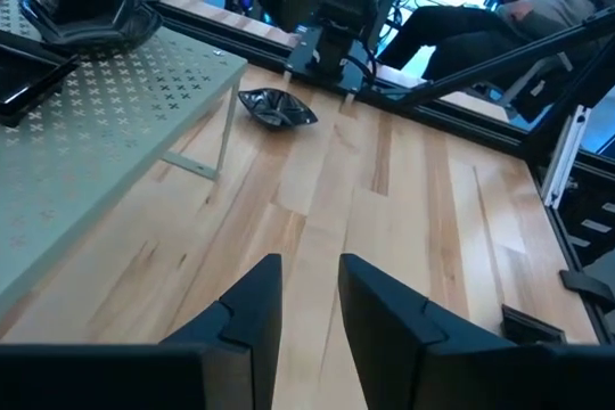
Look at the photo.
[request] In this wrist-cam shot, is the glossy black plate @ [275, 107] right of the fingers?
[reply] Nope.
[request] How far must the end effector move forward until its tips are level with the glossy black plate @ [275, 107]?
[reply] About 41.4 centimetres.
